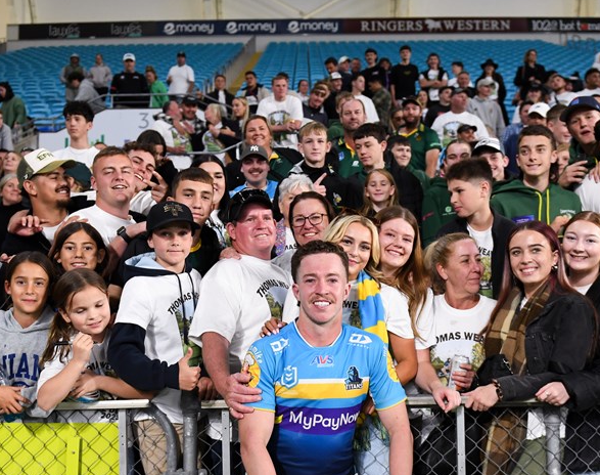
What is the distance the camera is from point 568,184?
199 inches

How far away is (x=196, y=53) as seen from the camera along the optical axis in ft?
68.1

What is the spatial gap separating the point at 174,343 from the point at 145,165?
206cm

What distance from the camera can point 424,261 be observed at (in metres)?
4.02

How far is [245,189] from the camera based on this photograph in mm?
4093

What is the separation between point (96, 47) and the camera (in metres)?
22.2

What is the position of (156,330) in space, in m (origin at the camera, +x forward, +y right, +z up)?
(3.69, -0.65, -0.42)

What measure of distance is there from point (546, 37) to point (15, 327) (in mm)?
21185

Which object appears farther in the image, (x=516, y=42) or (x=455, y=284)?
(x=516, y=42)

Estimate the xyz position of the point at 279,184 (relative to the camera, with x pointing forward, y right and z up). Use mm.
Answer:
(5490, -137, 357)

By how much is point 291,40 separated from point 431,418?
20.3 meters

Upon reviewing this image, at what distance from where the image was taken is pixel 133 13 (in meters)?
23.5

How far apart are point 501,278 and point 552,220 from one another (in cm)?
95

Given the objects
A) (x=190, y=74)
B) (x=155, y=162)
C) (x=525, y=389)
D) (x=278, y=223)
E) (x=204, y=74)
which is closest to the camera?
(x=525, y=389)

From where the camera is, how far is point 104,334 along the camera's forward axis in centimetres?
373

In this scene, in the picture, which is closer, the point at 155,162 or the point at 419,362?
the point at 419,362

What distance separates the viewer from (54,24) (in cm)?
2303

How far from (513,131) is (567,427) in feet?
16.5

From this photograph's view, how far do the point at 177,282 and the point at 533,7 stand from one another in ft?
72.0

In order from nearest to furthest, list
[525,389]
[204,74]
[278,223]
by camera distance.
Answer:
1. [525,389]
2. [278,223]
3. [204,74]

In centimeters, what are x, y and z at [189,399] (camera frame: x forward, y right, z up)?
(329, -45, -66)

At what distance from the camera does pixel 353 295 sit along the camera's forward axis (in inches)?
143
